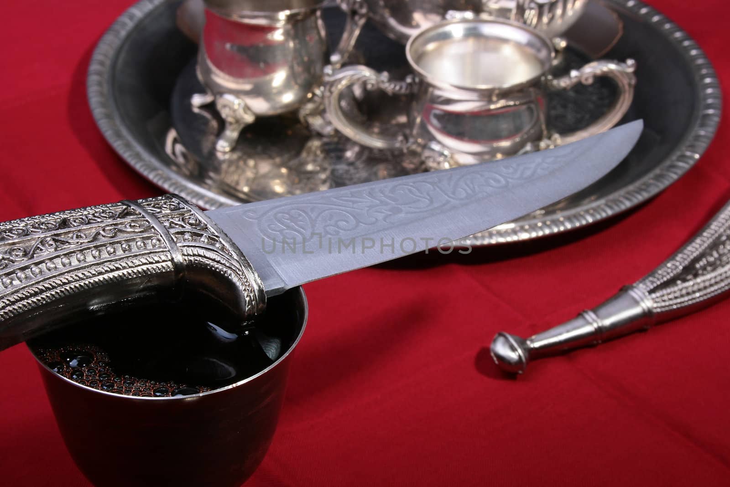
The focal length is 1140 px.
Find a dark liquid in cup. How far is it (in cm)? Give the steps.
Location: (165, 350)
Edges: (38, 356), (292, 341)
Span in the image = sqrt((292 - 38)**2 + (356 - 341)**2) = 254 px
True span ~ 8.1 cm
Depth = focal length * true span / span in the image = 1140 * 8.1 / 254 = 36.4 cm
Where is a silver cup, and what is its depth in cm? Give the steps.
Location: (475, 93)
Edges: (326, 104), (635, 80)
Span in the image = sqrt((635 - 326)**2 + (104 - 80)**2) = 310 px
True span ~ 13.5 cm
Depth = focal length * true span / span in the image = 1140 * 13.5 / 310 = 49.6 cm
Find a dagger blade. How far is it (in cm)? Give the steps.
Location: (411, 211)
Edges: (244, 252), (636, 141)
Span in the image = sqrt((636 - 244)**2 + (252 - 141)**2) = 407 px
True span ~ 14.0 cm
Depth = focal length * true span / span in the image = 1140 * 14.0 / 407 = 39.2 cm
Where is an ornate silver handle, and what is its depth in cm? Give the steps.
Location: (370, 84)
Edges: (331, 67), (395, 148)
Span in the image = sqrt((395 - 331)**2 + (148 - 67)**2) = 103 px
True span ~ 4.5 cm
Depth = focal length * true span / span in the image = 1140 * 4.5 / 103 = 49.8 cm
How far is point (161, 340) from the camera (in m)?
0.37
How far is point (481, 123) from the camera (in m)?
0.48
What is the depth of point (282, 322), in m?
0.37
